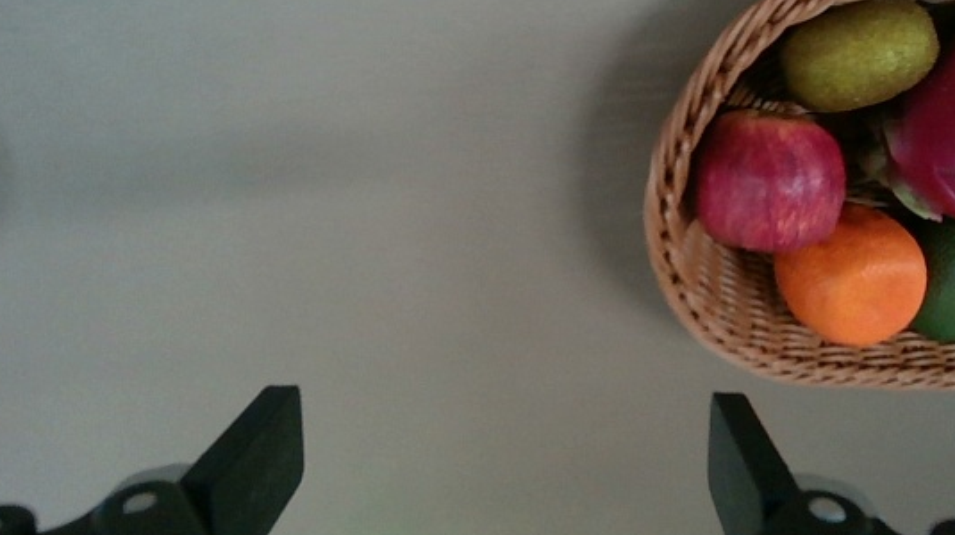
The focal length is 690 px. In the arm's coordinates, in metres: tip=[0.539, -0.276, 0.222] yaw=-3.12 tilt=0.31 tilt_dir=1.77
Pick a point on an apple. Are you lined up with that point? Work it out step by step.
Apple: at (770, 182)
Going straight down, the gripper lands at: (504, 123)
Offset right in the picture ≈ 0.117 m
Offset up in the picture ≈ -0.005 m
Picture right, in the arm's axes = (cos(yaw), sin(yaw)) = (cos(-3.12), sin(-3.12)) = (-1.000, -0.022)
Picture up, in the arm's axes = (-sin(yaw), cos(yaw)) = (0.022, -1.000)
Move = offset right * picture right + offset up * picture up = 0.117 * (-1.000, -0.022) + (-0.005) * (0.022, -1.000) = (-0.117, 0.002) m
New position = tip + move = (0.539, -0.276) + (-0.117, 0.002) = (0.422, -0.274) m
Distance to move = sqrt((-0.117)^2 + 0.002^2) = 0.117 m
Lined up (within 0.02 m)? 0.117 >= 0.02, so no
